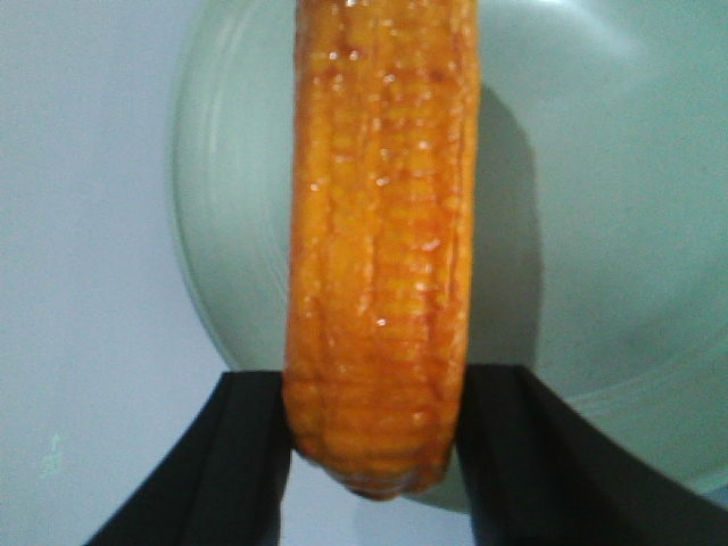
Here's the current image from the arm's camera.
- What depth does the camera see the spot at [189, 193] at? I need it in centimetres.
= 18.3
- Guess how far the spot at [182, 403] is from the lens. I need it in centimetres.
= 21.3
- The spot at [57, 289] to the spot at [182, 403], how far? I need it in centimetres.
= 8.1
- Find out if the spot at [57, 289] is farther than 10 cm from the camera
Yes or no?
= yes
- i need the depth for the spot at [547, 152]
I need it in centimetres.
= 16.0
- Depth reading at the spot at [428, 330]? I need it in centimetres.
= 9.5
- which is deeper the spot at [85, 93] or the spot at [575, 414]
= spot at [85, 93]
